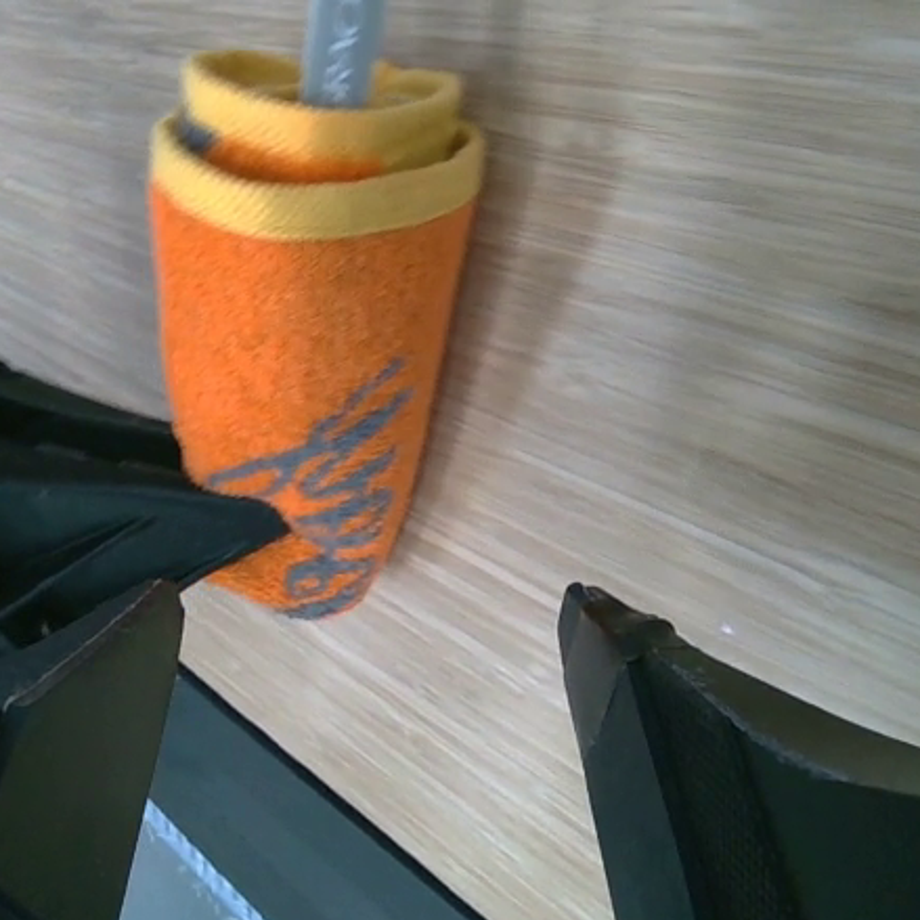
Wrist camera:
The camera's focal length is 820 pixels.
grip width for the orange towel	6.5 centimetres
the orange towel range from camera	15.9 centimetres
